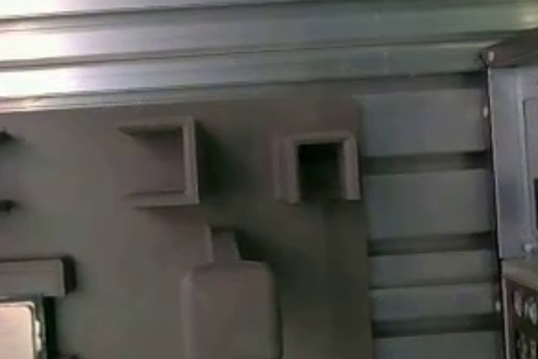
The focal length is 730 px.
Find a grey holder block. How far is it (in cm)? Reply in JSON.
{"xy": [230, 309], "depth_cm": 21.3}
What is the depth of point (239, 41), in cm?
36.3
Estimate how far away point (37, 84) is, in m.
0.36
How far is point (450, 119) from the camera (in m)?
0.36
